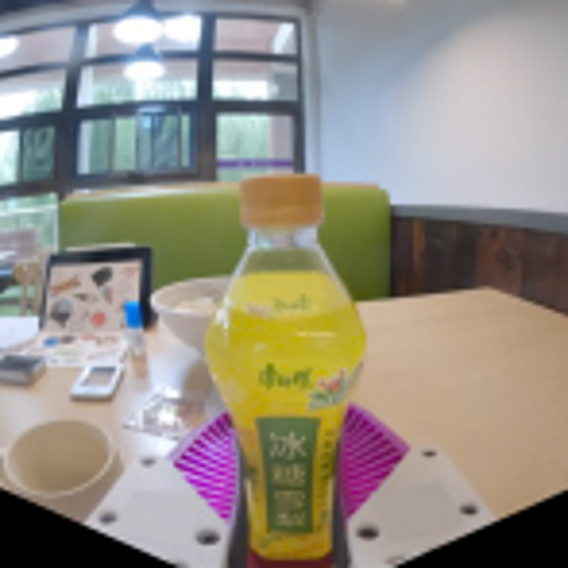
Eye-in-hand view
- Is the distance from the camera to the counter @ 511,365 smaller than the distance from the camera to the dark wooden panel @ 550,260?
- Yep.
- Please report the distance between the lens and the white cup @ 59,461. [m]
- 0.194 metres.
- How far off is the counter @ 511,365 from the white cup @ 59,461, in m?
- 0.570 metres.
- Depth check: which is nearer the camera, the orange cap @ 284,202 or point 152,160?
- The orange cap @ 284,202.
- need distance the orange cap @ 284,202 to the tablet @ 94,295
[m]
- 0.638 metres.
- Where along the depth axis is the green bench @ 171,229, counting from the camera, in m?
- 1.160 metres.
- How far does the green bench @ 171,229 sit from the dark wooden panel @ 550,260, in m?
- 1.185 metres.
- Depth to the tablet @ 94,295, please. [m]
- 0.602 metres.
